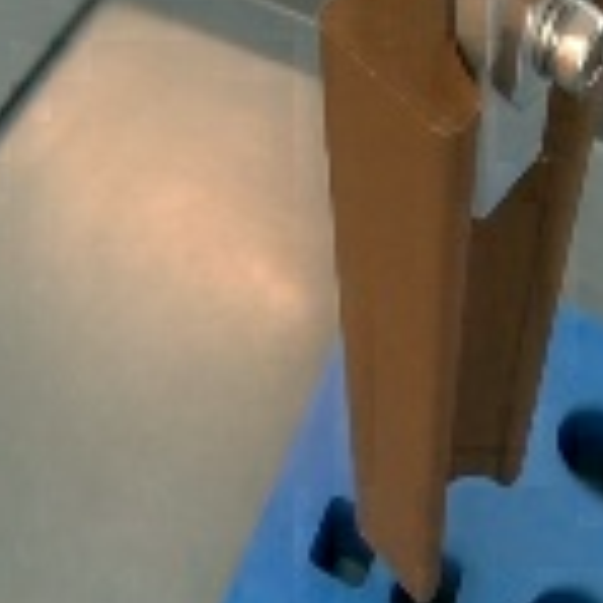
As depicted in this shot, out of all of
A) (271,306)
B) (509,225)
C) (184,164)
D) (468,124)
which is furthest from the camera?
(184,164)

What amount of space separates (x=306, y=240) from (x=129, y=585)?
157 millimetres

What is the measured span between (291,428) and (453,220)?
0.870 ft

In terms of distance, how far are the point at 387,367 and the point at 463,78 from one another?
61 millimetres

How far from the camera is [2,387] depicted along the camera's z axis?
0.404 m

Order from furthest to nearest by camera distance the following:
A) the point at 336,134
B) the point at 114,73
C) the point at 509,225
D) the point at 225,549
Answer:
the point at 114,73 > the point at 225,549 > the point at 509,225 > the point at 336,134

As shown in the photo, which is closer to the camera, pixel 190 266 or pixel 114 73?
pixel 190 266

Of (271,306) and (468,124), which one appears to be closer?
(468,124)

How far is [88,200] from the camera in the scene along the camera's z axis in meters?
0.451

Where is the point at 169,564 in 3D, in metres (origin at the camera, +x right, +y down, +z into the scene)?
(-0.056, 0.086, 0.357)

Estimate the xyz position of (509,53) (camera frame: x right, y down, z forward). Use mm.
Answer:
(29, -26, 107)

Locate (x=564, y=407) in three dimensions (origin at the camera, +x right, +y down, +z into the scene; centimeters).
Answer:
(10.8, 3.3, 31.3)

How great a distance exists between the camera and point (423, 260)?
0.130 metres

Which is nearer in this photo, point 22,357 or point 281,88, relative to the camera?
point 22,357

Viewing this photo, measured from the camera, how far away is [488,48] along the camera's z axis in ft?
0.353

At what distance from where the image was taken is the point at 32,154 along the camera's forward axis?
1.539ft

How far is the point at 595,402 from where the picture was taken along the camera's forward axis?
0.313m

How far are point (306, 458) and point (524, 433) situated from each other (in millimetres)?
123

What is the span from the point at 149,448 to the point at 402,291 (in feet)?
0.860

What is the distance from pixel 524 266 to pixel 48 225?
0.335 m

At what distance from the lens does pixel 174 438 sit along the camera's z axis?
0.384m

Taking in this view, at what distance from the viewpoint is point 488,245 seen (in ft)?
0.524

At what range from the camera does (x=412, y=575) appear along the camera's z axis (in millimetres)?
216
